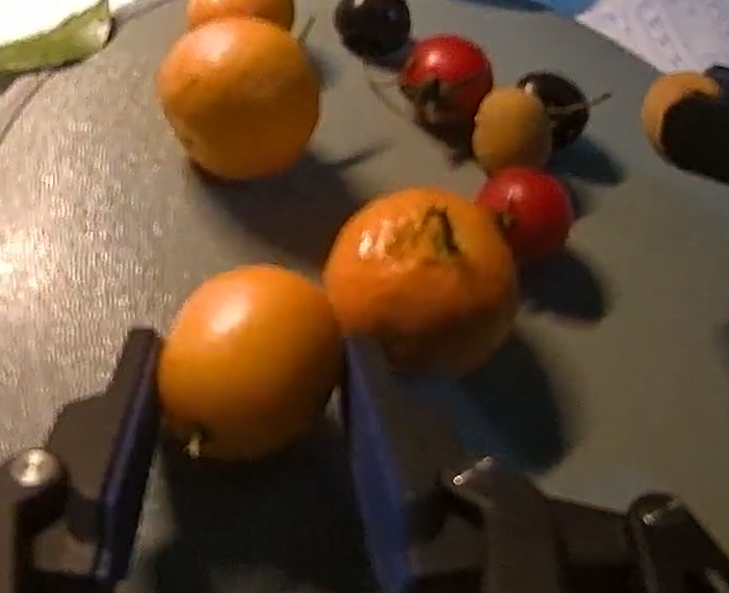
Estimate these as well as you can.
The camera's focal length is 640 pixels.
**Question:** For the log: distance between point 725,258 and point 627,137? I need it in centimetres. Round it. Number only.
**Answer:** 6

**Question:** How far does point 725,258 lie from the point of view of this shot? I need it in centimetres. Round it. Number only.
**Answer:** 21

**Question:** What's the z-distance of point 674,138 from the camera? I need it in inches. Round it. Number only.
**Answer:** 5

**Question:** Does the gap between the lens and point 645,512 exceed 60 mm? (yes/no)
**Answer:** Yes.

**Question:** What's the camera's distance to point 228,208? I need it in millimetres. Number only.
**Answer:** 167

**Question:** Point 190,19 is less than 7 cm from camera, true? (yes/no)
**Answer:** No.

